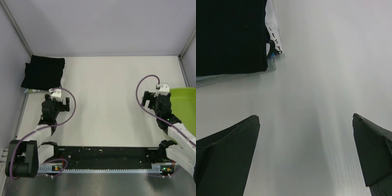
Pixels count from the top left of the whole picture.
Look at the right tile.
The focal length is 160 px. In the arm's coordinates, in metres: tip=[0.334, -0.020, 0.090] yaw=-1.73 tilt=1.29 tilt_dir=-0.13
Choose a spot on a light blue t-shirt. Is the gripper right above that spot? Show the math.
Light blue t-shirt: pixel (273, 42)
Spot straight below the gripper: (310, 134)
Error right in the picture ≈ -0.048 m
Error up in the picture ≈ 0.121 m
Picture right, in the arm's axes = (cos(yaw), sin(yaw)) = (cos(-1.73), sin(-1.73)) = (-0.159, -0.987)
Picture up, in the arm's axes = (-sin(yaw), cos(yaw)) = (0.987, -0.159)
Move = error right × picture right + error up × picture up = -0.048 × (-0.159, -0.987) + 0.121 × (0.987, -0.159) = (0.127, 0.028) m
New position = tip + move = (0.334, -0.020) + (0.127, 0.028) = (0.461, 0.008) m
Length of the move = √(0.127² + 0.028²) = 0.130 m
Lined up (within 0.02 m)? 0.130 ≥ 0.02, so no
